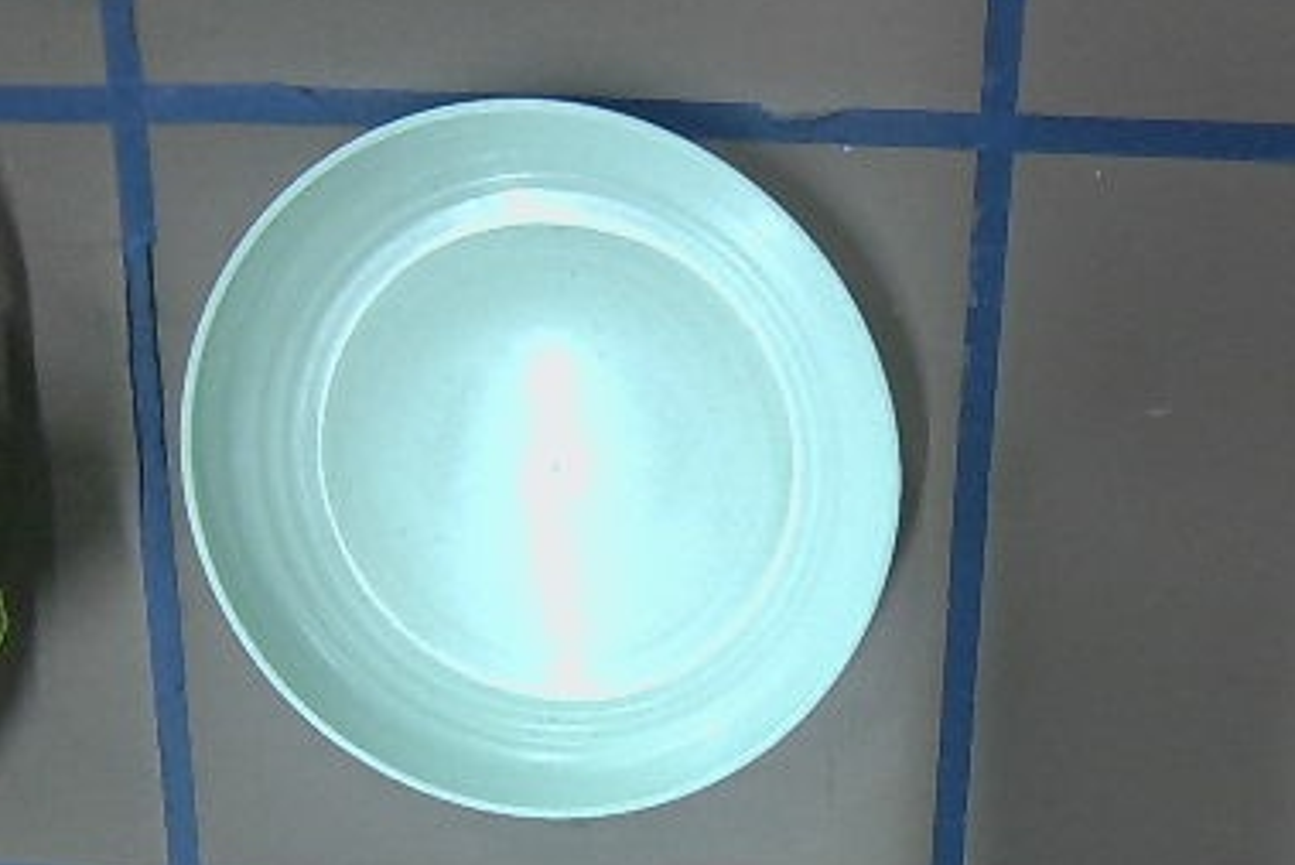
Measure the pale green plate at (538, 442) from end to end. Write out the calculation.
Actual size ≈ 19.7 cm
Endpoints: (539, 100), (539, 815)
Size in pixels = 815 - 100 = 715 px
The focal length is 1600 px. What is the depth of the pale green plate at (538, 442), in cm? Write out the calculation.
Distance from the camera = focal length * actual size / size in pixels = 1600 * 19.7 / 715 = 44.1 cm
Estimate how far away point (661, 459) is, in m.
0.451
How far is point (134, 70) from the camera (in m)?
0.435
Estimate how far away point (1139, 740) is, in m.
0.476
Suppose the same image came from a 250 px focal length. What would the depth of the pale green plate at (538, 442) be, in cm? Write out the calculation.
Distance from the camera = focal length * actual size / size in pixels = 250 * 19.7 / 715 = 6.9 cm
